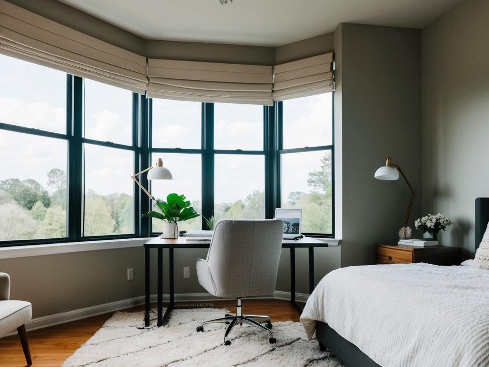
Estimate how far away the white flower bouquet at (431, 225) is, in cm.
308.8
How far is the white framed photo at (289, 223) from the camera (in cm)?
334.2
